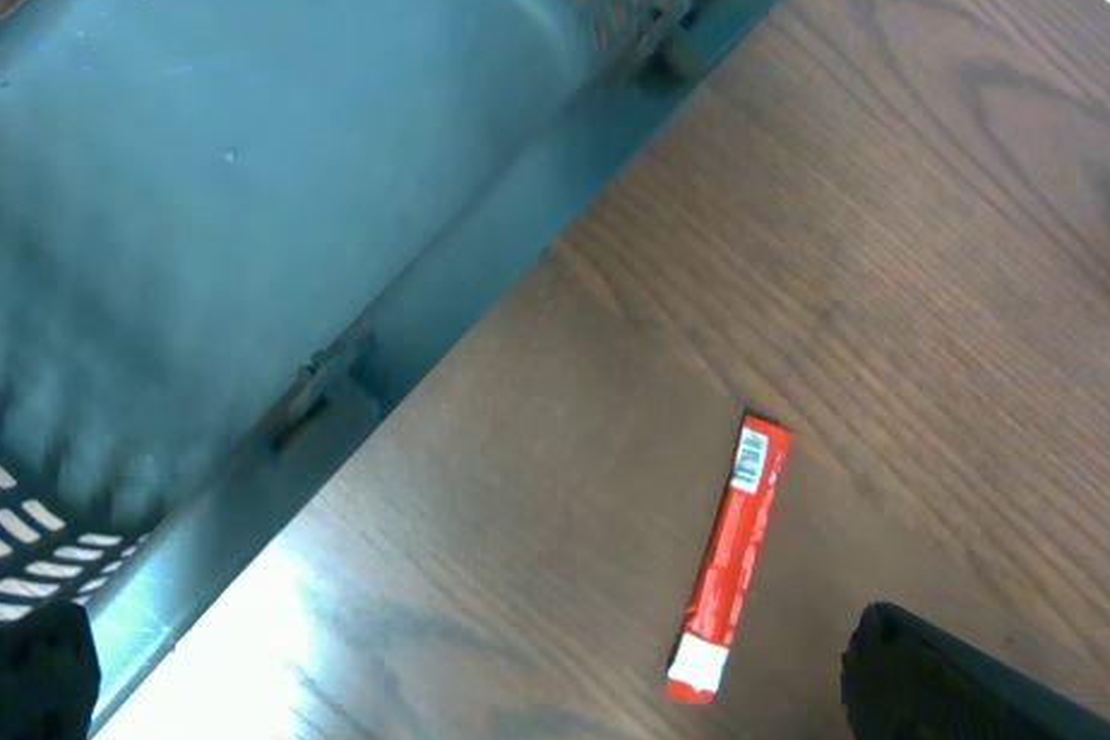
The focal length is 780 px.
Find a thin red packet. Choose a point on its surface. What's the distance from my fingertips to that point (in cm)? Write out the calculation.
Where the fingertips would meet: pixel (459, 645), depth ≈ 9.5 cm
Thin red packet: pixel (719, 592), depth ≈ 42.6 cm
Forward = object depth − fingertip depth = 42.6 − 9.5 = 33.1 cm
Right of the fingertips ≈ 13.9 cm
Down from the fingertips ≈ 8.8 cm
Distance = √(forward² + right² + down²) = √(33.1² + 13.9² + 8.8²) = 37.0 cm
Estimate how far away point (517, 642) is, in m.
0.416
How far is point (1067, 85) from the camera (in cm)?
47.6
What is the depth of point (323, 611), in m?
0.408
